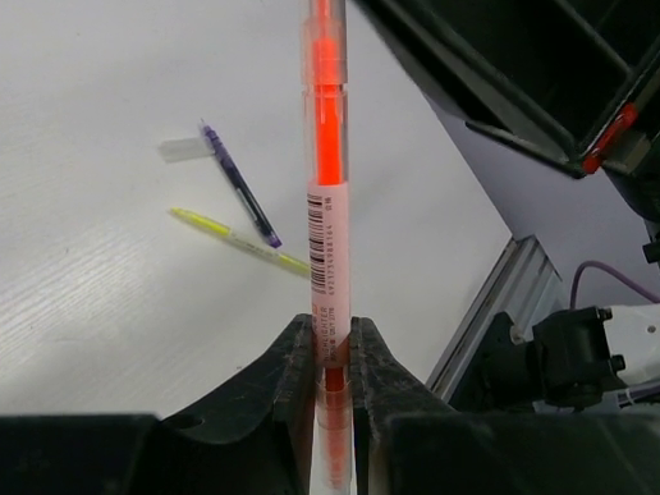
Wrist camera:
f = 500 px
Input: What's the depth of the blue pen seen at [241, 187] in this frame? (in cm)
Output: Roughly 42.0 cm from the viewpoint.
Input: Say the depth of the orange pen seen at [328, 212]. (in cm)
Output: Approximately 11.5 cm.
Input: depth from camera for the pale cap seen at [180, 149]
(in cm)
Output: Its depth is about 40.2 cm.
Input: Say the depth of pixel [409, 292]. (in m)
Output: Its depth is about 0.522 m.
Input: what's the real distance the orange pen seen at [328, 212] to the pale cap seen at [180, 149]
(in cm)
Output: Approximately 31.7 cm.
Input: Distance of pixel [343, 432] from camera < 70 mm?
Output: No.
